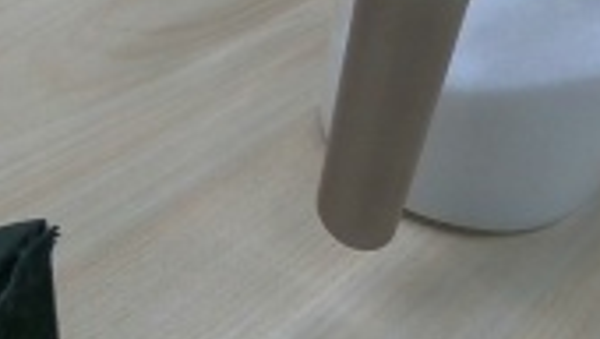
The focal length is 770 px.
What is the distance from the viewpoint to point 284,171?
203 millimetres

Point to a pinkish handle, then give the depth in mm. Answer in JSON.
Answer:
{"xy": [393, 68], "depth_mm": 128}

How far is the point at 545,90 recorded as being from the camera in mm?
161

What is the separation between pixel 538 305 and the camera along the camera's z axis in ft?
0.585

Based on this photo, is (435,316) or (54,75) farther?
(54,75)

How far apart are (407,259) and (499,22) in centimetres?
6.2

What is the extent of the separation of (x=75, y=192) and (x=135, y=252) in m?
0.025

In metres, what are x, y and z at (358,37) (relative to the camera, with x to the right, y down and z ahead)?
(0.010, -0.022, 0.130)

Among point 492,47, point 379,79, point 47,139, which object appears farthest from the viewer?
point 47,139

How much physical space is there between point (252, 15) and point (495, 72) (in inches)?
4.48

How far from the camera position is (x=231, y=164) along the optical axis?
0.203 meters

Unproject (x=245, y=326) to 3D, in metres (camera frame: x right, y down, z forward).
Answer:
(-0.012, 0.035, 0.167)

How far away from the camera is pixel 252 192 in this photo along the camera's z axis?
0.643 ft

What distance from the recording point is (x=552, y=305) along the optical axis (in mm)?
179

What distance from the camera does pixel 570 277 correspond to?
0.186 m

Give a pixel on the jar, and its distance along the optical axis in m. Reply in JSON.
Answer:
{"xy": [527, 12], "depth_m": 0.148}

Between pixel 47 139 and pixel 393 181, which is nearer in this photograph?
pixel 393 181

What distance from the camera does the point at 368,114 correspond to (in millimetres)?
135
